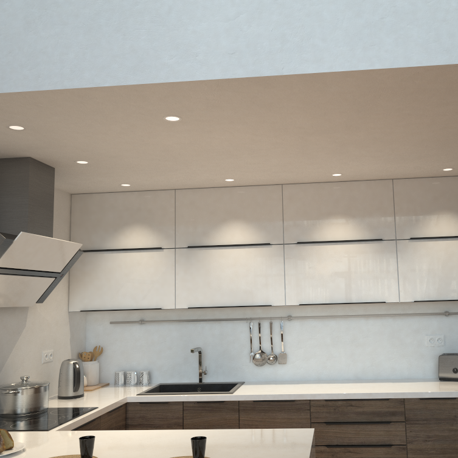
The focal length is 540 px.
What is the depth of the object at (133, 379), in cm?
439.3
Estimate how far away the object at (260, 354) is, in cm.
437.0
